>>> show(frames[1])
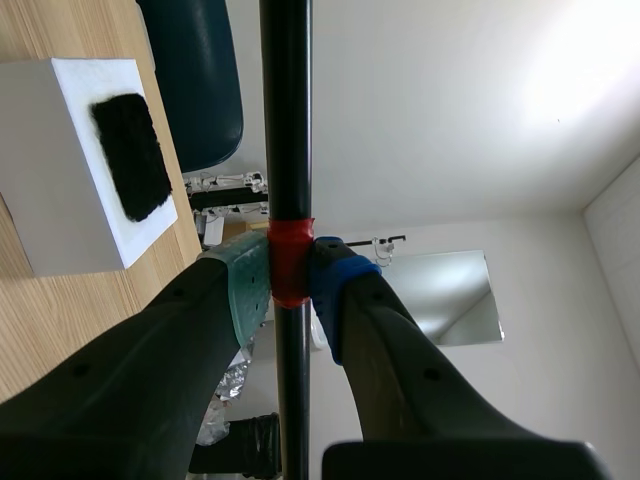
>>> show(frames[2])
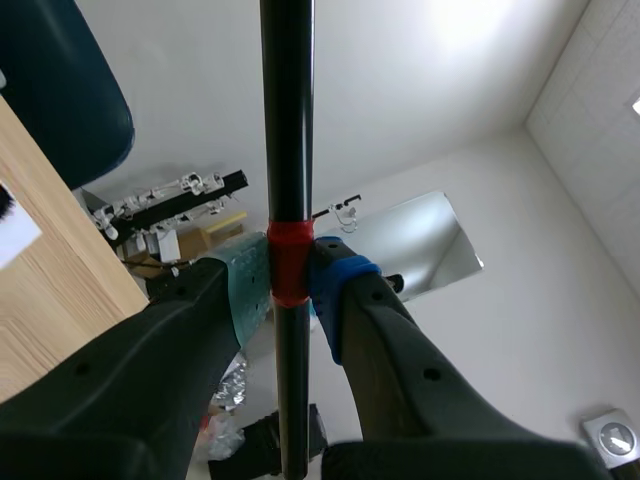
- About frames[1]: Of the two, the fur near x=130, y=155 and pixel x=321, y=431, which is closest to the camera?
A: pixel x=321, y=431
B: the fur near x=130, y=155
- B: the fur near x=130, y=155
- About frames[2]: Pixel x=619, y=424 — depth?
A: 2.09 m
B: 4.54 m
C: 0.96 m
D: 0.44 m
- A: 2.09 m
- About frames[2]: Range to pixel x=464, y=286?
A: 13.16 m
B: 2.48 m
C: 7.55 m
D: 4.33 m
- B: 2.48 m
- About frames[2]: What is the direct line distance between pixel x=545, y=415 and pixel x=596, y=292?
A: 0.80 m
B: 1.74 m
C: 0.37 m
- A: 0.80 m
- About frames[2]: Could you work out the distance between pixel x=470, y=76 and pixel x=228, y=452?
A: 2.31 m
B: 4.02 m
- A: 2.31 m
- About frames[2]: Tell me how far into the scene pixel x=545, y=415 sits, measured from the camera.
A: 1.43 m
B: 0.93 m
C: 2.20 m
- C: 2.20 m
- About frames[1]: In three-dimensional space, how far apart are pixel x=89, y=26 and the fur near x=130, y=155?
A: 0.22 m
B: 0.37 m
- A: 0.22 m
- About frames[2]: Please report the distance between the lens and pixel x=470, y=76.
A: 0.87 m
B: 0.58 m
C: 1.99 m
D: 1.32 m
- C: 1.99 m
